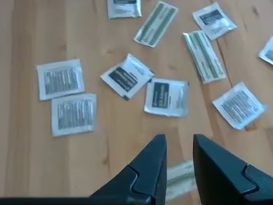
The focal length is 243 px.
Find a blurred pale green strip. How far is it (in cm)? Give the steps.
Position in the image: (179, 178)
Edge pixels: (177, 166), (181, 194)
Apparent size = √((181 − 177)² + (194 − 166)²) = 28 px
Physical size ≈ 3.2 cm
Distance = focal length × physical size ÷ apparent size = 243 × 3.2 ÷ 28 = 27.8 cm
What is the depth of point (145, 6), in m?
0.385
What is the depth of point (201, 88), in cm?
33.2
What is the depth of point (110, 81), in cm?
32.4
